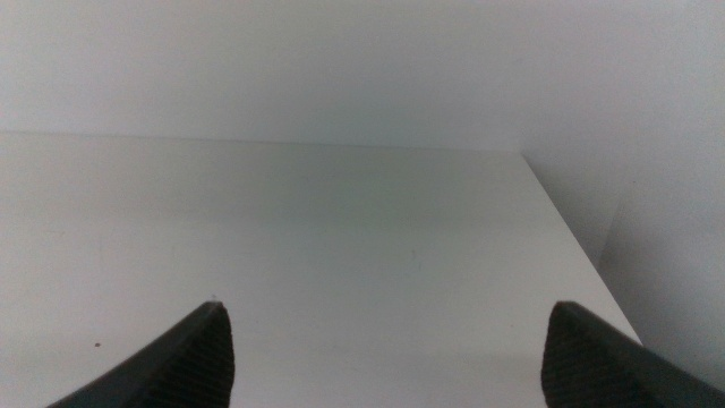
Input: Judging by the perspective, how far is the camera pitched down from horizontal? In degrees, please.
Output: about 28°
